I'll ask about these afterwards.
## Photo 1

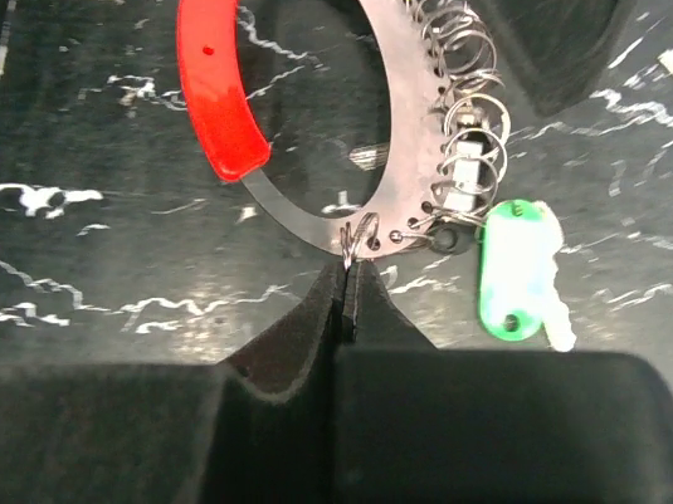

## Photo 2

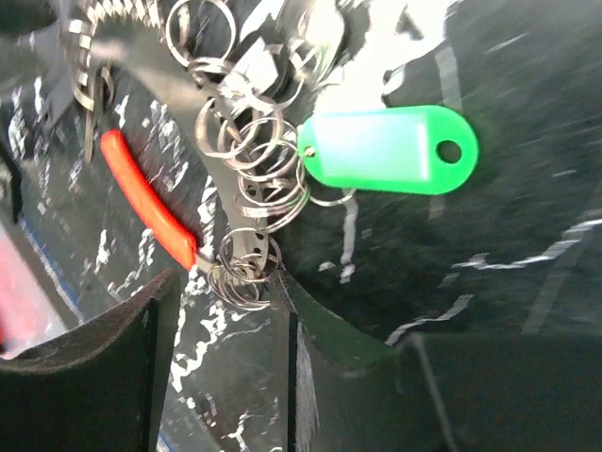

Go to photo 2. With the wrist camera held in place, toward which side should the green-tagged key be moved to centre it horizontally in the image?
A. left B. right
A. left
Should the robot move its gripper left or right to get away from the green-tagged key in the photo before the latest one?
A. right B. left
B. left
